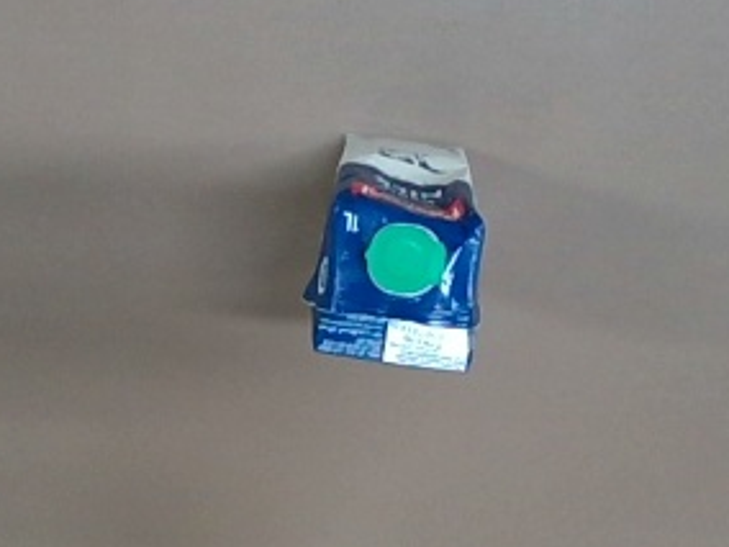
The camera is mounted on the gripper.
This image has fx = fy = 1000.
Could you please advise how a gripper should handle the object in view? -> Hold it gently by its sides and keep it upright, so it isn't crushed or spilled.
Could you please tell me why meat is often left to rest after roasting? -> Resting helps the meat keep more of its juices when it is cut.
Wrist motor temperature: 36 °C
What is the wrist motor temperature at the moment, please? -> 36 °C
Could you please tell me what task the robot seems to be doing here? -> Probably approaching a carton to grasp it
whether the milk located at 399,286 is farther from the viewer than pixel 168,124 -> no
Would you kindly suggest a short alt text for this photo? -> Blue carton with a green cap, seen from above
